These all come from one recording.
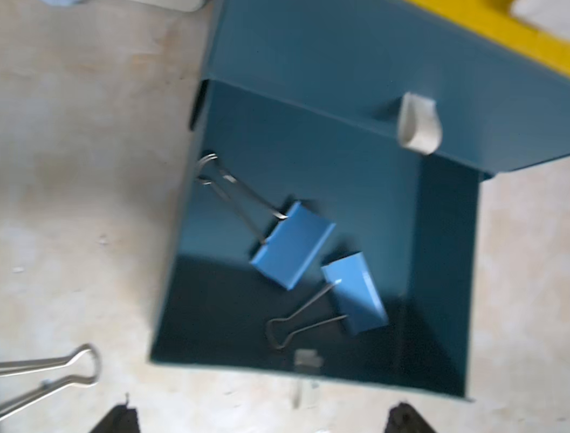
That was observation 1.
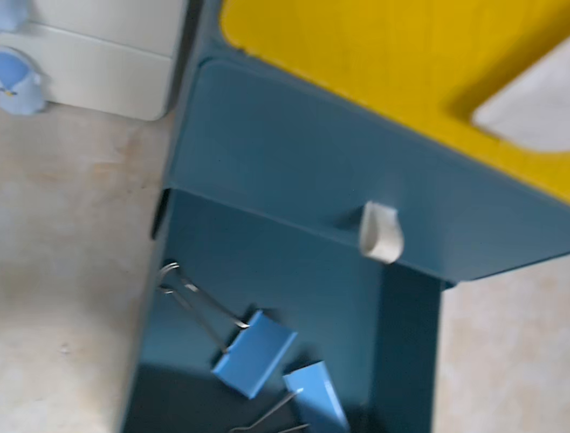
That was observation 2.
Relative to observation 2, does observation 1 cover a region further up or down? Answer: down
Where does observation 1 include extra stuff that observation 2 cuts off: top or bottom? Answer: bottom
